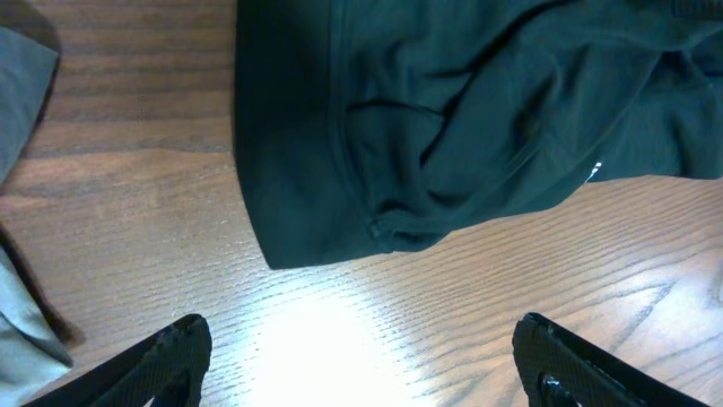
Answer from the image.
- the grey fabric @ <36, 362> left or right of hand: left
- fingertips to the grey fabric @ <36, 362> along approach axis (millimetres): 41
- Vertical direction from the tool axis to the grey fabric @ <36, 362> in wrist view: down
